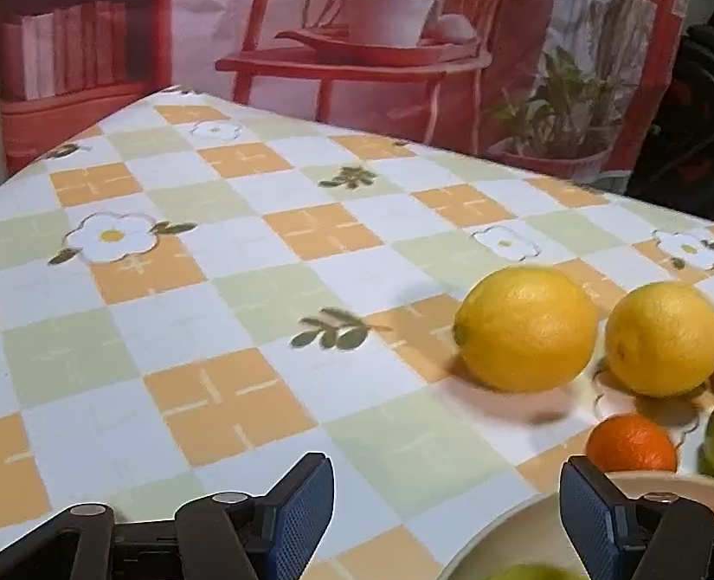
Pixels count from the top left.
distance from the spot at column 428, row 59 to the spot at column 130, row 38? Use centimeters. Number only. 44.8
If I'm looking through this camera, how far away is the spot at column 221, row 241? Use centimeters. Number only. 35.9
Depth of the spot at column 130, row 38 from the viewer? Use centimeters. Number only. 68.9
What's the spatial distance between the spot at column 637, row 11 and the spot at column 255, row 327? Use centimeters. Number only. 111.2
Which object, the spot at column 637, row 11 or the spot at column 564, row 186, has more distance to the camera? spot at column 637, row 11
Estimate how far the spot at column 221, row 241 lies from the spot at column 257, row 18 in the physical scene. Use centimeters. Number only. 52.1
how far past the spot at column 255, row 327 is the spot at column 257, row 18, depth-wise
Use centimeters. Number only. 46.9
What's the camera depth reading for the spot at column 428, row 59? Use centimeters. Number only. 93.1
